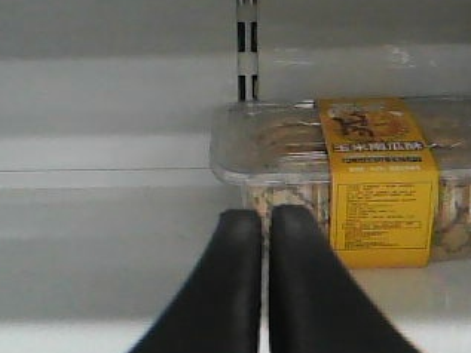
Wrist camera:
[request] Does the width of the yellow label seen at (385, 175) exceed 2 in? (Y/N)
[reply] Y.
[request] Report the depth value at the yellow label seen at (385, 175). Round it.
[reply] 20 in.
